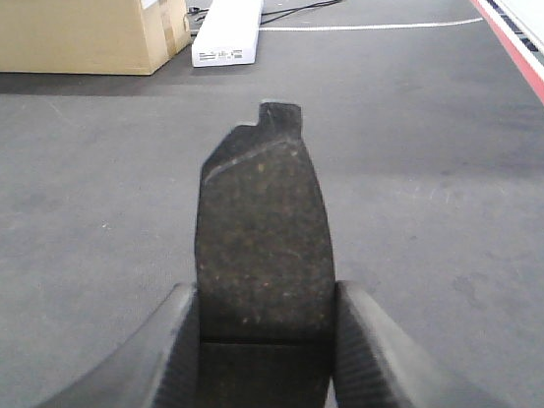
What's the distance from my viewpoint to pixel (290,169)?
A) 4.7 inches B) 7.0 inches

A)

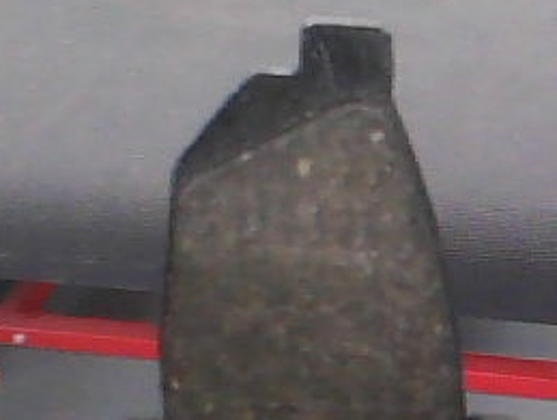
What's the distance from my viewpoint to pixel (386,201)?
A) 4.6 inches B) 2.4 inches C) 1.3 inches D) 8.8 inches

A)

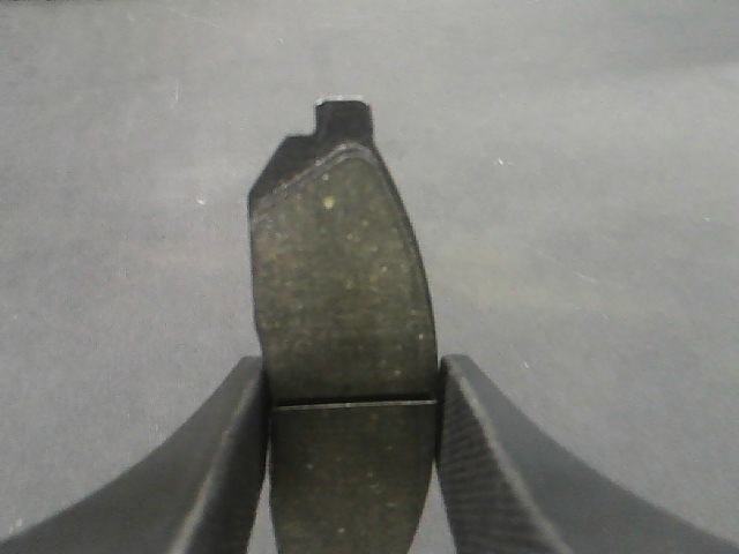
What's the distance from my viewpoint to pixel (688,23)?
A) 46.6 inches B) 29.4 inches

B)

